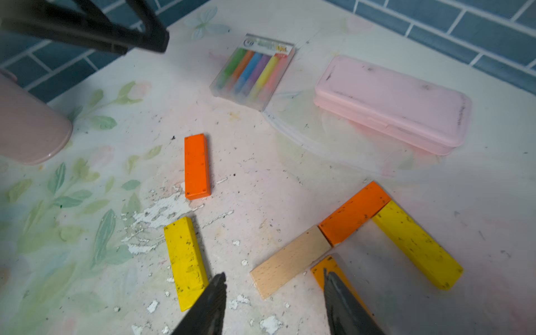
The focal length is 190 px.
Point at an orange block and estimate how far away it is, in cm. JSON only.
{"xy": [365, 204], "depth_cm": 22.4}
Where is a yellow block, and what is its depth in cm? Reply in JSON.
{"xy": [428, 256], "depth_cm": 19.8}
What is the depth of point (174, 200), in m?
0.261
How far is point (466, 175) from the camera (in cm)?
24.5
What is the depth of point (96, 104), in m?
0.345
